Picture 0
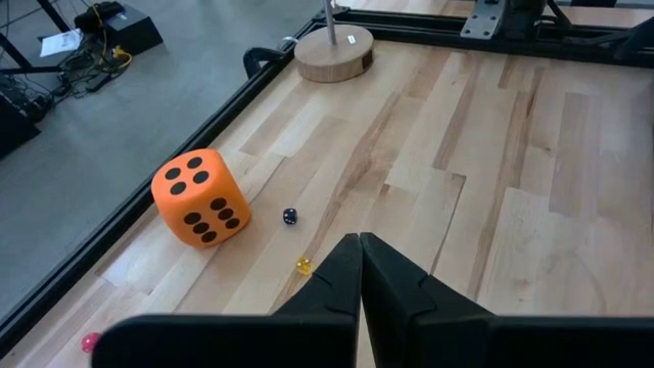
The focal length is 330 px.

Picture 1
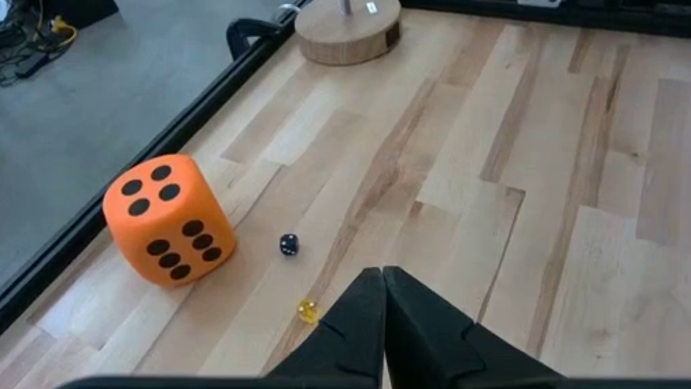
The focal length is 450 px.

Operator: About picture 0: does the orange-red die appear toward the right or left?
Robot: left
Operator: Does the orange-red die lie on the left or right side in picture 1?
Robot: left
